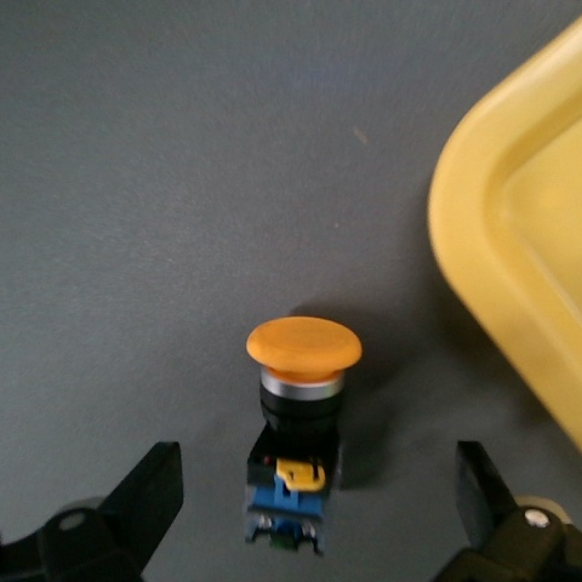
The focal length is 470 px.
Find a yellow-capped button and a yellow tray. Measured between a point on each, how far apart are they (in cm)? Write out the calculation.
Yellow-capped button: pixel (301, 348), depth ≈ 15.0 cm
Yellow tray: pixel (577, 203), depth ≈ 15.4 cm
Difference in the image plane ≈ 10.2 cm
Depth difference = 15.4 − 15.0 = 0.4 cm
Total distance = √(difference in the image plane² + depth difference²) = √(10.2² + 0.4²) = 10.2 cm
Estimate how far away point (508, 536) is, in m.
0.098
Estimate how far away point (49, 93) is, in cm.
16.9
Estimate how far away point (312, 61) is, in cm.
15.5
